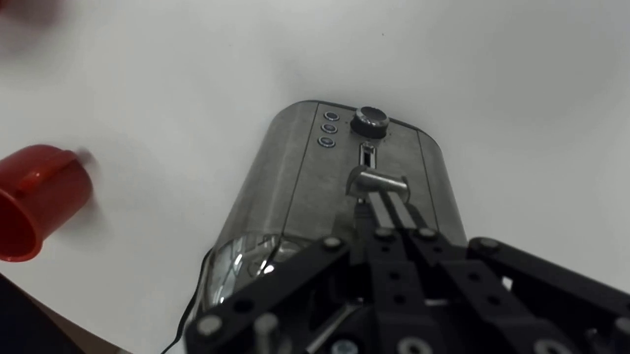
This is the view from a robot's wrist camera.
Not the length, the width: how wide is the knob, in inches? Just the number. 1
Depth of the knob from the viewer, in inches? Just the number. 11
